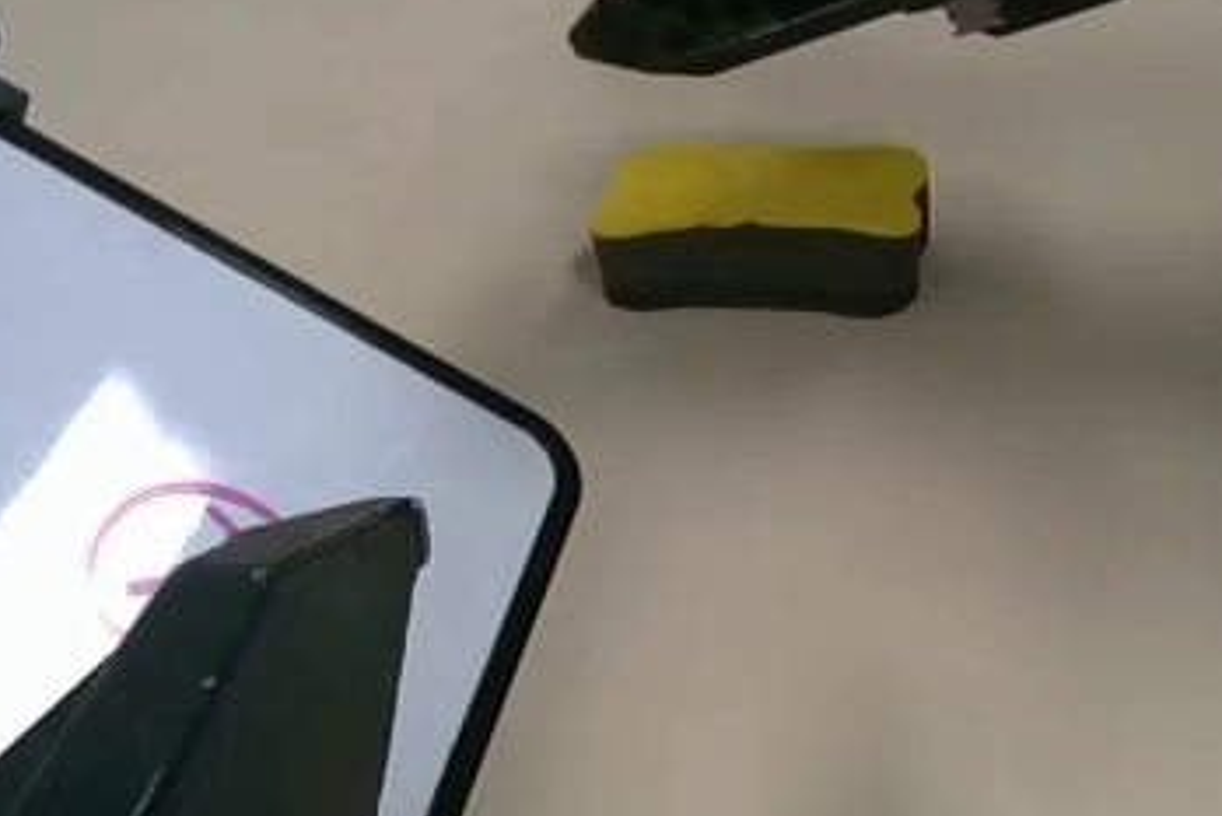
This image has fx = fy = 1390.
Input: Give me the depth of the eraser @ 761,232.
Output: About 29.1cm
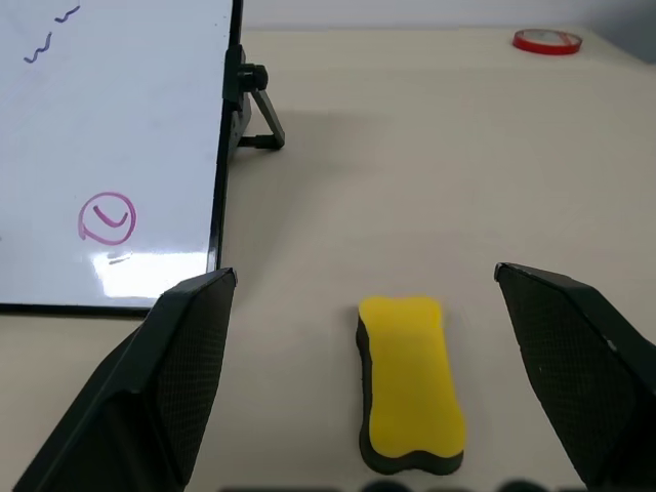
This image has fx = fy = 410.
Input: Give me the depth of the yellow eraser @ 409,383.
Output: About 16.0cm
